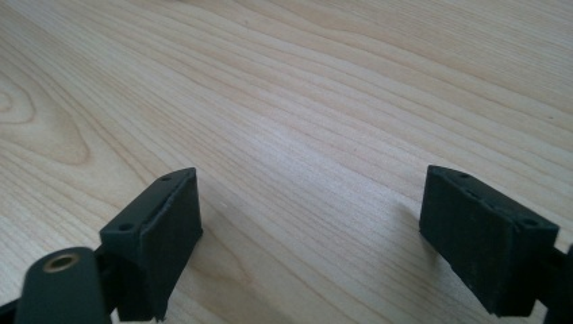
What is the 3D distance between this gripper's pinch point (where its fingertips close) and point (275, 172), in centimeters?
1.3

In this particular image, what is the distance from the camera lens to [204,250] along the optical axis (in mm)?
99

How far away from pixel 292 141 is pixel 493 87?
97 millimetres

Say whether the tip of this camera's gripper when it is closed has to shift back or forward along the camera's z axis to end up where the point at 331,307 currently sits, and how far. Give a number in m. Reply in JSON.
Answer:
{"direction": "back", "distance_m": 0.022}

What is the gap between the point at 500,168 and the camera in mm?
114

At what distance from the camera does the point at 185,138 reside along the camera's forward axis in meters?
0.120

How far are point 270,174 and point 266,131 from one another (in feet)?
0.066

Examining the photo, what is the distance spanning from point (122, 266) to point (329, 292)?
6.1 centimetres

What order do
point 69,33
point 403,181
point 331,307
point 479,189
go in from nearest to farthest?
point 479,189, point 331,307, point 403,181, point 69,33

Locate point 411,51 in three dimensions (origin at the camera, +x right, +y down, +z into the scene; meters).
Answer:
(0.062, -0.054, 0.145)

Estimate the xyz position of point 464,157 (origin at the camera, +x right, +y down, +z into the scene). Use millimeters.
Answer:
(71, -2, 116)

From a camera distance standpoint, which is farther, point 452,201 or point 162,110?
point 162,110

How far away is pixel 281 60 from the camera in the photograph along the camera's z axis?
14.2 cm

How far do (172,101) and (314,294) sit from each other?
9.8 cm

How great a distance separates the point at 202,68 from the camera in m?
0.140

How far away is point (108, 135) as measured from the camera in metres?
0.121

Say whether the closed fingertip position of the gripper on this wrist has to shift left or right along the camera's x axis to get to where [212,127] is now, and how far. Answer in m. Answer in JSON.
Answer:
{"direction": "left", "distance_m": 0.039}

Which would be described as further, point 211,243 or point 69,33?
point 69,33

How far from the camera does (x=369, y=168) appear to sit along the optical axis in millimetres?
114

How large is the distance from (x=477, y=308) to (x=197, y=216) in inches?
3.63

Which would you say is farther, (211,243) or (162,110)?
(162,110)

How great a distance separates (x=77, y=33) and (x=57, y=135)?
0.067 m

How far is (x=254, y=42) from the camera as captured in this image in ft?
0.487

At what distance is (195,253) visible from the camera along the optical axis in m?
0.099

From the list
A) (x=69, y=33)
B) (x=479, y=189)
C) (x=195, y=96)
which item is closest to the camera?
(x=479, y=189)

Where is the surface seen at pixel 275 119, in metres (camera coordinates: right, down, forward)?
(-0.005, -0.018, 0.125)

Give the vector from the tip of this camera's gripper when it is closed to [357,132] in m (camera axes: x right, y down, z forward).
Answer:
(0.021, -0.018, 0.009)
